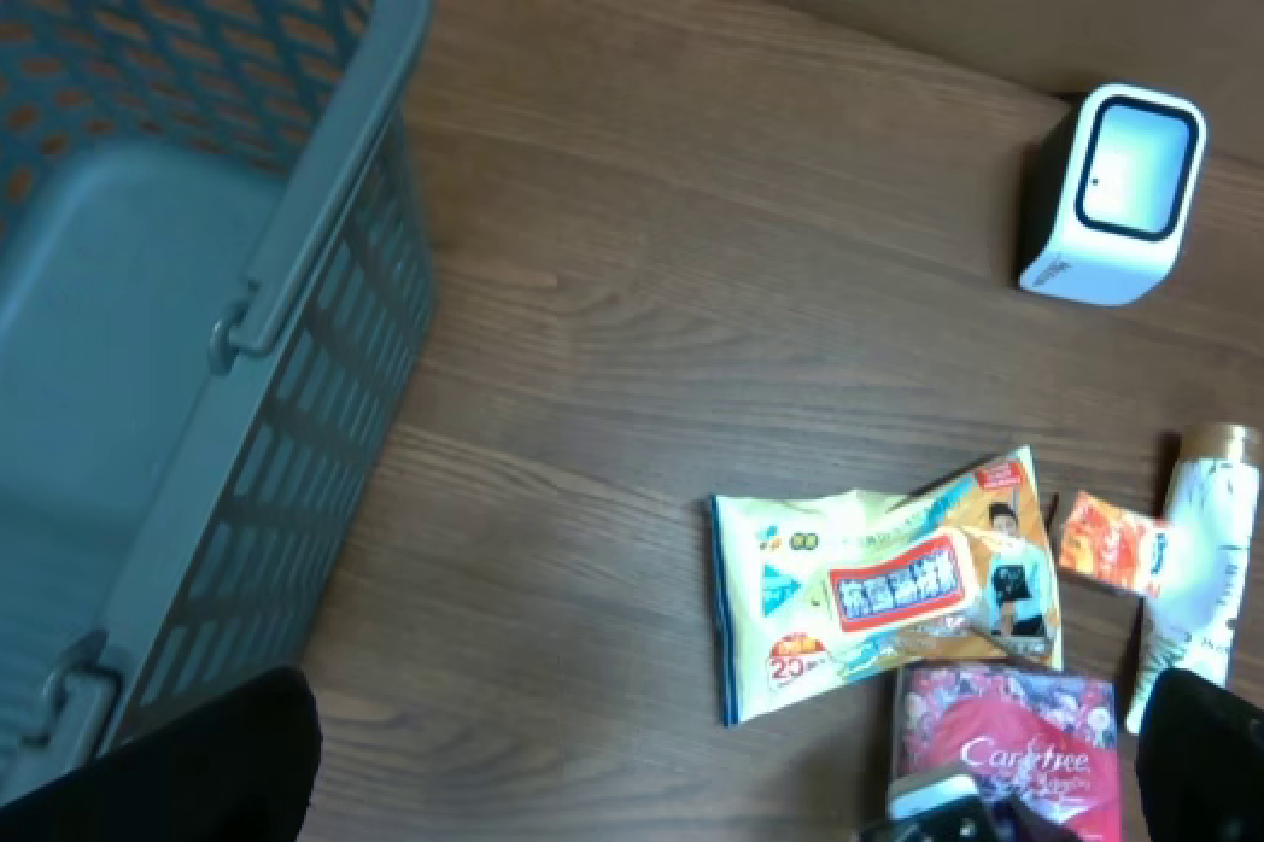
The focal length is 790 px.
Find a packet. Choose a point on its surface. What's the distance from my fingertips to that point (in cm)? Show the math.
Where the fingertips would meet: at (707, 713), depth ≈ 9.5 cm
Packet: at (874, 580), depth ≈ 47.3 cm
Ahead = object depth − fingertip depth = 47.3 − 9.5 = 37.8 cm
Right of the fingertips ≈ 9.7 cm
Down from the fingertips ≈ 5.3 cm
Total distance = √(ahead² + right² + down²) = √(37.8² + 9.7² + 5.3²) = 39.4 cm
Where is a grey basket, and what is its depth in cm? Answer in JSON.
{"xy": [189, 269], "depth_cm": 46.2}
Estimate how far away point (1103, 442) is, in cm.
55.3
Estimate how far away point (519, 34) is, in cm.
54.5
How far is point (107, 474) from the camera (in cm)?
43.7
